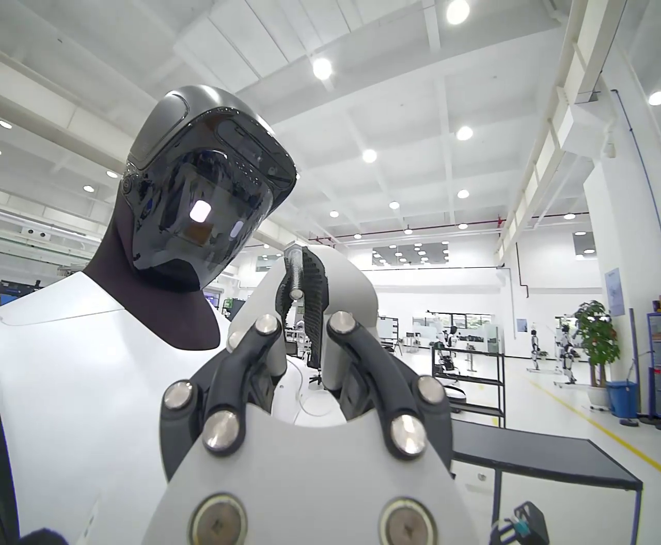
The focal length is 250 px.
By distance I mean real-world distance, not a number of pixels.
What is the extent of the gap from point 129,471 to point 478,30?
4.348 m

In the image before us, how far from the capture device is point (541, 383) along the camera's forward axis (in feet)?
14.398

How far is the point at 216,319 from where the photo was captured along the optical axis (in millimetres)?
316

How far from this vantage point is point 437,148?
13.739ft

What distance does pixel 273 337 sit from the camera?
8.4cm

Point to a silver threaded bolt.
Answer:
(296, 274)

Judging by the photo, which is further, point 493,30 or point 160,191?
point 493,30

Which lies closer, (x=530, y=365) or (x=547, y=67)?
(x=547, y=67)

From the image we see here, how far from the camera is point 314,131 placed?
405.5cm

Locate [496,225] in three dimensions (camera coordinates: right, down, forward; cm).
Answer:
(475.1, -101.3, 628.8)

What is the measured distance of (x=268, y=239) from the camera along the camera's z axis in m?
6.543

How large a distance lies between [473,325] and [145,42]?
8.381 metres

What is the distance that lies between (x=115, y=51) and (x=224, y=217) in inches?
178.04

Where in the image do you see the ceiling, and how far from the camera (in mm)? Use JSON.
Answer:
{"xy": [391, 78], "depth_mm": 3142}

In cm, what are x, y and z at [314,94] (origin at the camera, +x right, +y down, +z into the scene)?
(-3.3, -253.3, 362.7)

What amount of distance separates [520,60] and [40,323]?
4.621 meters

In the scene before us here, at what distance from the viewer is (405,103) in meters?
3.528

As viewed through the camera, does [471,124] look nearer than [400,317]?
Yes

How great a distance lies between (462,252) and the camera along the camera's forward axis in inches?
275.09
